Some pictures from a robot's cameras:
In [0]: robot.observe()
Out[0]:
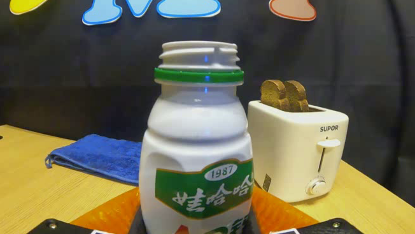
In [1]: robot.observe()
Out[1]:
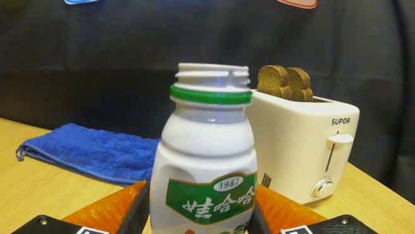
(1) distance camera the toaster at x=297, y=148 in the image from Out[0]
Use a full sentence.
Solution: The distance from the camera to the toaster at x=297, y=148 in the image from Out[0] comes out to 25.4 cm.
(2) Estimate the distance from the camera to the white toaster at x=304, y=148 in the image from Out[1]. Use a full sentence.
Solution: The range from the camera to the white toaster at x=304, y=148 in the image from Out[1] is 21.3 cm.
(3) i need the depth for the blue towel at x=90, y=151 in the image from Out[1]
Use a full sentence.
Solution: The blue towel at x=90, y=151 in the image from Out[1] appears at a camera distance of 32.6 cm.
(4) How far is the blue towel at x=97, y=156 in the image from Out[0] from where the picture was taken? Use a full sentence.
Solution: Looking through the camera, the blue towel at x=97, y=156 in the image from Out[0] is about 38.1 cm away.
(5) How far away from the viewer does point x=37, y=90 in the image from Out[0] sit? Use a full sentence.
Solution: The camera is separated from point x=37, y=90 in the image from Out[0] by 45.9 cm.
